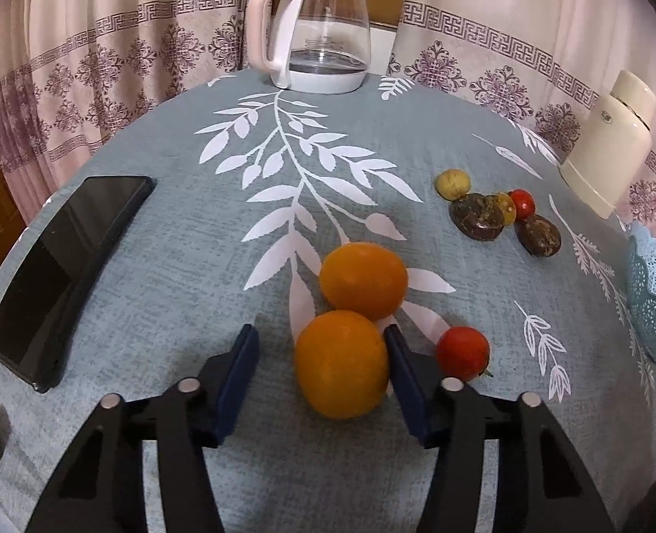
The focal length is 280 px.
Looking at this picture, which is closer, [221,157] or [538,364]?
[538,364]

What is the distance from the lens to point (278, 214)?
173mm

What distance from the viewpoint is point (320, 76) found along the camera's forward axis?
31.5 centimetres

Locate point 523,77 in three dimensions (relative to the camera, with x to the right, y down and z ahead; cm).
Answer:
(39.8, -37.5, 36.3)

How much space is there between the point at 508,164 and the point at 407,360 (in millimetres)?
312

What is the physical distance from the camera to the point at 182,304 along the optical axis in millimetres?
125

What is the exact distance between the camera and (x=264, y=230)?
0.535 ft

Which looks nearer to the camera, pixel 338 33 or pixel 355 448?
pixel 355 448

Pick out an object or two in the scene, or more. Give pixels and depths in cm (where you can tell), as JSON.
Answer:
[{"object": "small tomato", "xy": [522, 204], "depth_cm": 20.2}, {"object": "red tomato", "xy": [462, 353], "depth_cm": 11.3}, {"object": "glass kettle", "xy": [316, 31]}, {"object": "black phone", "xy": [65, 267]}, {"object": "yellow fruit", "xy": [453, 183], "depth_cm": 19.9}]

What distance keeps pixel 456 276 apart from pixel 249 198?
0.145 m

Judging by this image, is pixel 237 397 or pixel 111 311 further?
pixel 111 311

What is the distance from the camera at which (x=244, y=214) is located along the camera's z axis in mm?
169

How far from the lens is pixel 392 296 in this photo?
0.401ft

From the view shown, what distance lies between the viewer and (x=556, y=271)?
18.1cm

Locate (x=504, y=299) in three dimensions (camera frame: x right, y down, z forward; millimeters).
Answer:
(116, 22, 157)

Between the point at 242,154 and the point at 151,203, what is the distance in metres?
0.085

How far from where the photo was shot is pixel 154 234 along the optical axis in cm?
14.9

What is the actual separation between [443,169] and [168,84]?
0.663 meters
